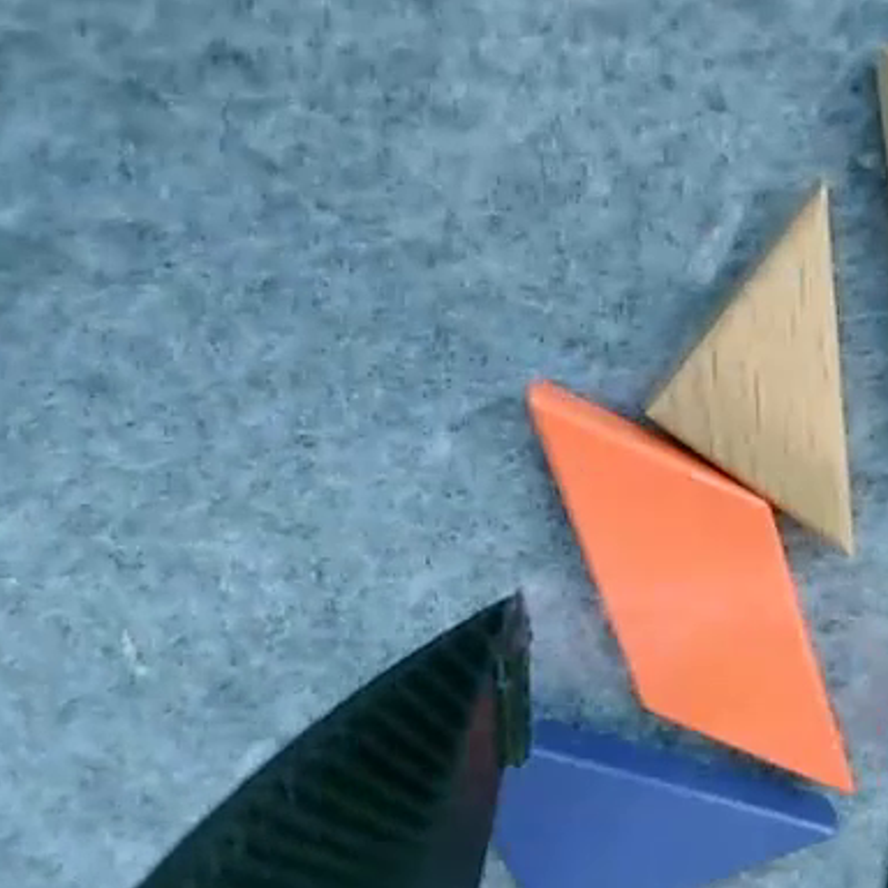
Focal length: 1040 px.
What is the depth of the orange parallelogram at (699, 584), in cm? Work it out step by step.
Physical span ≈ 2.5 cm
Opposite edges: (610, 619), (783, 553)
Span in the image = √((783 − 610)² + (619 − 553)²) = 185 px
Distance from the camera = focal length × physical span ÷ span in the image = 1040 × 2.5 ÷ 185 = 14.1 cm
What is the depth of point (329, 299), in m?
0.14
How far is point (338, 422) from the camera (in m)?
0.14
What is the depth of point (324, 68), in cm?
12.7
